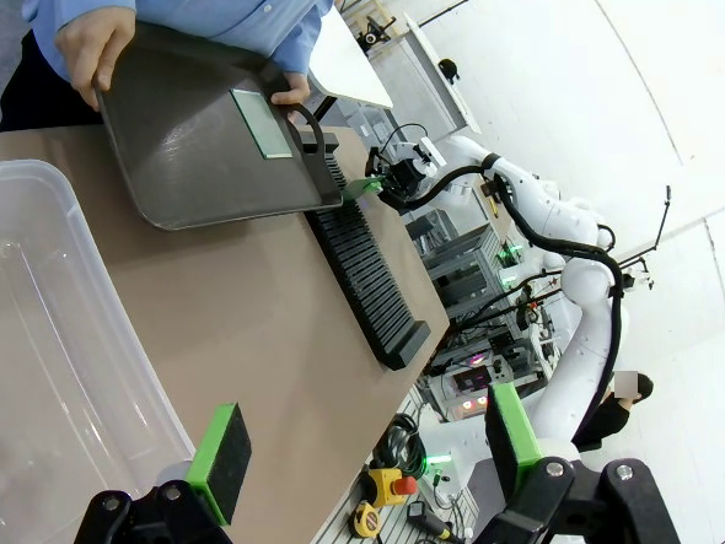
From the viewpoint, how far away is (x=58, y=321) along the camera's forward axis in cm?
34.9

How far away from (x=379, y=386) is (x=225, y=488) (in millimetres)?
687

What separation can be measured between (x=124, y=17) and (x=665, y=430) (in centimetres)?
443.4

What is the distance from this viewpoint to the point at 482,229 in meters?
3.00

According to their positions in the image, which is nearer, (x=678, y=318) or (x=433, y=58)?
(x=433, y=58)

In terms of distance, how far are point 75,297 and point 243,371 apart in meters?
0.25

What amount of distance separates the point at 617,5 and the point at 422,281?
3.88 m

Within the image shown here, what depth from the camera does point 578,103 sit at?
11.702 ft

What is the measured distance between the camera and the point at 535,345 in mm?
2552

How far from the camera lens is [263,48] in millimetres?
684

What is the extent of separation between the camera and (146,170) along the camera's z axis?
0.45 meters

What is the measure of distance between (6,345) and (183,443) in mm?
185

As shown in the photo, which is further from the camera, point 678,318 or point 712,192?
point 678,318

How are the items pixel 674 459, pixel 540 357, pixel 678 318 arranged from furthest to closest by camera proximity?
pixel 678 318 > pixel 674 459 > pixel 540 357

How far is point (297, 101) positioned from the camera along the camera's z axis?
2.447 ft

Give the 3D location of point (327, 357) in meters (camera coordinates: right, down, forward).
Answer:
(-0.055, 0.136, 0.692)

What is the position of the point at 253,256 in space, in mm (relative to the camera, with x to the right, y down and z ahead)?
(-158, -24, 636)

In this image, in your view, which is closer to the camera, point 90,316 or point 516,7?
point 90,316

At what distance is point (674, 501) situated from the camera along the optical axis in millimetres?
2577

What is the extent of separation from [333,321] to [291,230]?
16.9 centimetres

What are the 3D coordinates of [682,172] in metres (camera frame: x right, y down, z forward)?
(2.994, -0.937, 3.336)

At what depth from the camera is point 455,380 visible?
2.94 m

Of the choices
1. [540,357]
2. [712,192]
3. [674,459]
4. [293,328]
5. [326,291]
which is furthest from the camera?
[712,192]
